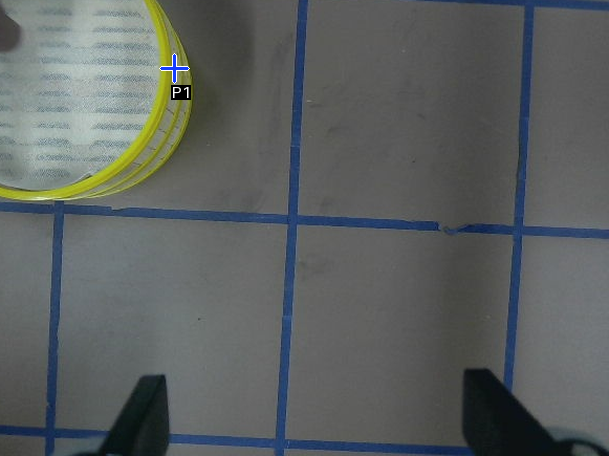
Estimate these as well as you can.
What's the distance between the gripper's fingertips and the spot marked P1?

30.6 cm

